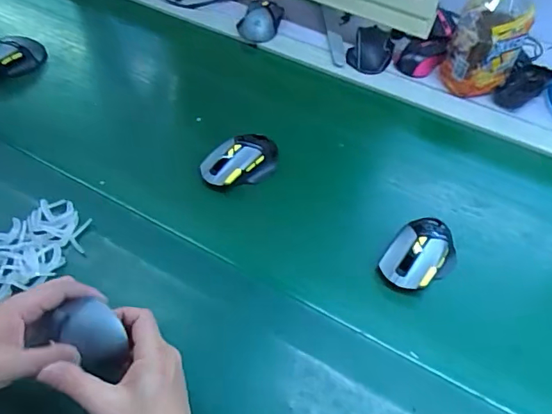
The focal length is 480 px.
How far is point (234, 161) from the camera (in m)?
0.63
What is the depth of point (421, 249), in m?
0.55
